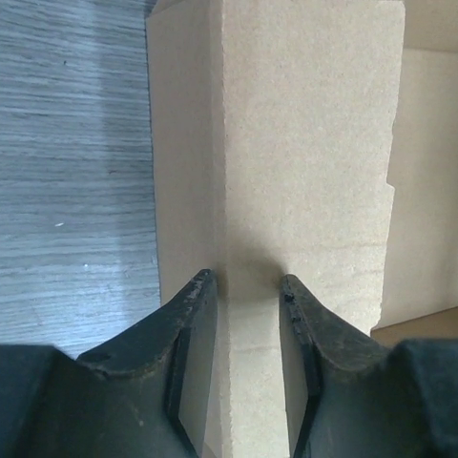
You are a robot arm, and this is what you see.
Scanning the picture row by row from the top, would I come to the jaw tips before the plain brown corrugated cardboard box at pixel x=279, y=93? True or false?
false
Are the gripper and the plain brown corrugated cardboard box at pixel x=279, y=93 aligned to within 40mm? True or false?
false
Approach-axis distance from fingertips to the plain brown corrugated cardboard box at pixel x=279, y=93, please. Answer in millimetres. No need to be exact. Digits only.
28
